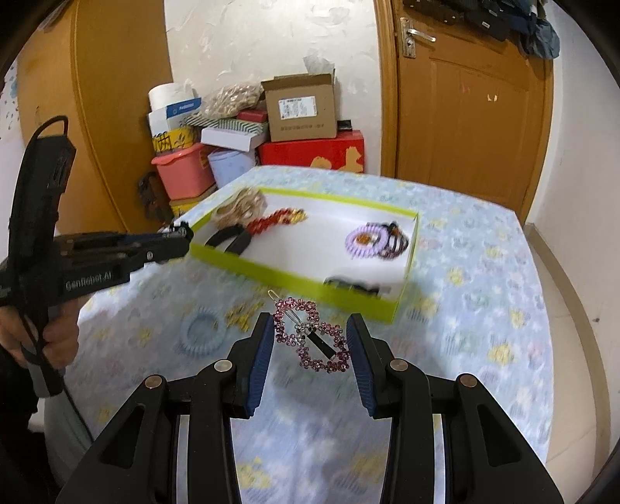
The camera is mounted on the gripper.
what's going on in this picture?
a gripper holds a sparkly pink hair accessory over a table with a floral cover, with a shallow box of hair ties and a second hand-held gripper nearby.

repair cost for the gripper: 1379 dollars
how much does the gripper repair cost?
1379 dollars

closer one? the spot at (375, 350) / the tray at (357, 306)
the spot at (375, 350)

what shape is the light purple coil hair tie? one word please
round

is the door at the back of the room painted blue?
no, it's brown

